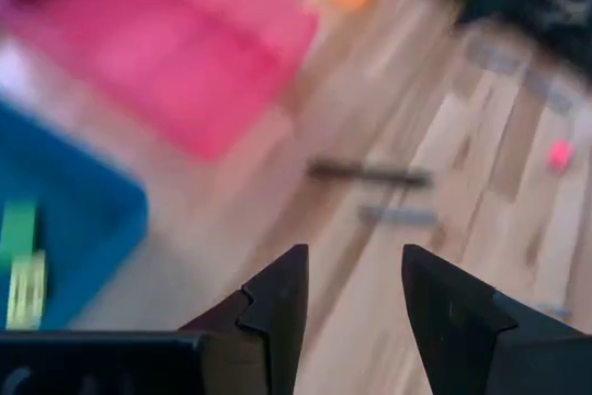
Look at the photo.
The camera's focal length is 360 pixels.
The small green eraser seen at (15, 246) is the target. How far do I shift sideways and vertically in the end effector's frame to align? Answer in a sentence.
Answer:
In the gripper's frame, pointing the fingers straight at the small green eraser seen at (15, 246) calls for a shift of 240mm left and 64mm down.
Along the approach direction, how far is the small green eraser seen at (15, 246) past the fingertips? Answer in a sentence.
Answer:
The remaining forward travel before the fingers are even with the small green eraser seen at (15, 246) is 133mm.
